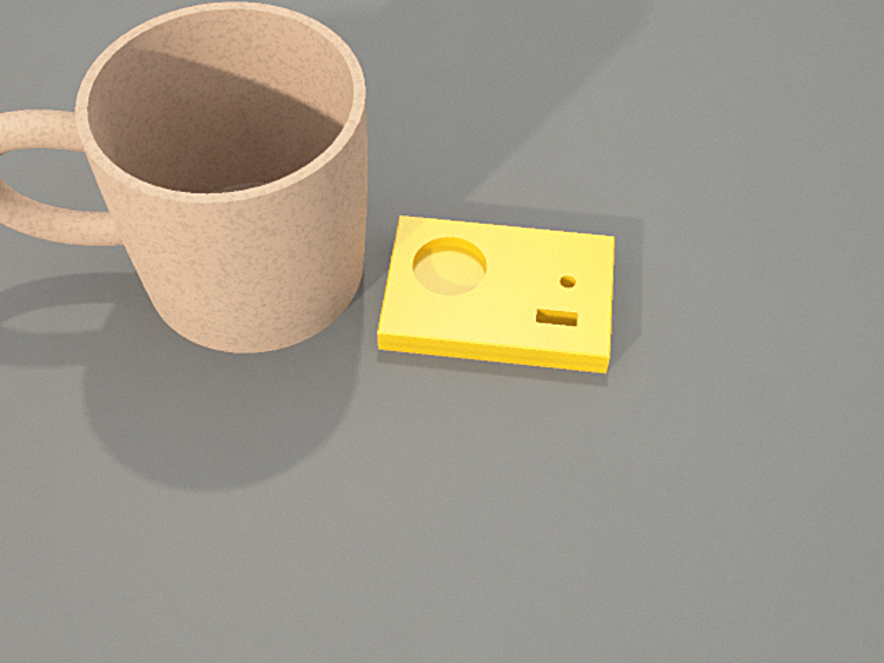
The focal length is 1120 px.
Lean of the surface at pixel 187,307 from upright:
4 deg
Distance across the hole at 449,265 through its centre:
0.02 m
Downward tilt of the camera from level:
55 deg
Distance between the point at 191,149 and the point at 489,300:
0.10 m
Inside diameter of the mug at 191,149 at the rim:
0.07 m
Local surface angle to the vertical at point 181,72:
2 deg
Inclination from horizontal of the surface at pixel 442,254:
1 deg
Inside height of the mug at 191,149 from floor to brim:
0.06 m
